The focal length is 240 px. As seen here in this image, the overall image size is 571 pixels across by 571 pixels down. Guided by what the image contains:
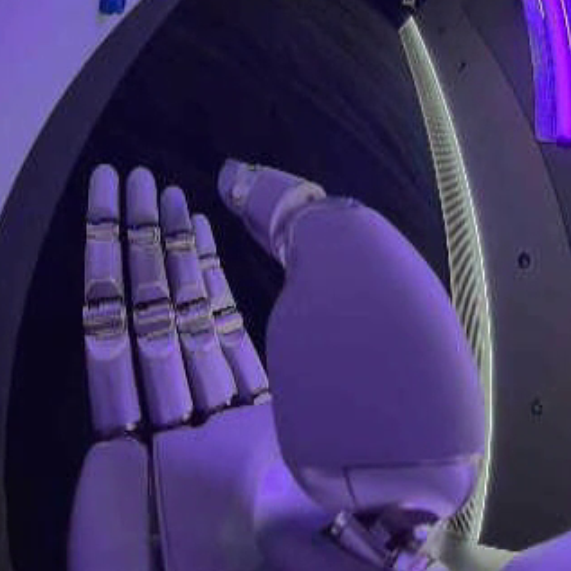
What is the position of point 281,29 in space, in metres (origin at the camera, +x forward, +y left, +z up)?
(0.926, 0.009, 0.999)

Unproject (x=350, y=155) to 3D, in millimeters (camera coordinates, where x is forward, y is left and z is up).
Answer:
(1040, -305, 477)

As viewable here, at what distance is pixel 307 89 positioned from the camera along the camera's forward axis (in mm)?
952

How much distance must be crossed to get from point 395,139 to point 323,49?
2.002 feet

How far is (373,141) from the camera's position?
116.3 centimetres

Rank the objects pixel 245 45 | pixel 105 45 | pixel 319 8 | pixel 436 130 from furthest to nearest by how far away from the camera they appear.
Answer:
1. pixel 436 130
2. pixel 319 8
3. pixel 245 45
4. pixel 105 45

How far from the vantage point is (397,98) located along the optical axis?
4.691ft

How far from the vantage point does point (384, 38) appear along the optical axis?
5.147 ft

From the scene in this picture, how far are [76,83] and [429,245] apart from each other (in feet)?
5.265

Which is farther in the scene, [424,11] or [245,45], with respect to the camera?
[424,11]

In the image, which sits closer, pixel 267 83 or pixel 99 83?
pixel 99 83

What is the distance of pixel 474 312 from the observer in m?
1.257

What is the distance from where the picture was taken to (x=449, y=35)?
4.522 ft

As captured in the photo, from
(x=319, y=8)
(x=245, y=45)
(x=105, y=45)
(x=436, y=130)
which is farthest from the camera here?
(x=436, y=130)

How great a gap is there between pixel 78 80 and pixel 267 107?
2.600 feet

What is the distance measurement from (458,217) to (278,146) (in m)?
1.349

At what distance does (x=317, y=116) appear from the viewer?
96.1 cm

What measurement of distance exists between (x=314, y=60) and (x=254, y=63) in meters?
0.385

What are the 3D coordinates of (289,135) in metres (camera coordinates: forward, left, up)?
(0.865, -0.016, 0.460)

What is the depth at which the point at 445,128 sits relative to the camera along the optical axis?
1497 mm

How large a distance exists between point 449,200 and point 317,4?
1404 millimetres

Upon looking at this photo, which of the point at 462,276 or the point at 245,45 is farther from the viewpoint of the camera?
the point at 462,276

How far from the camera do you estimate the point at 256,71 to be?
0.815 m
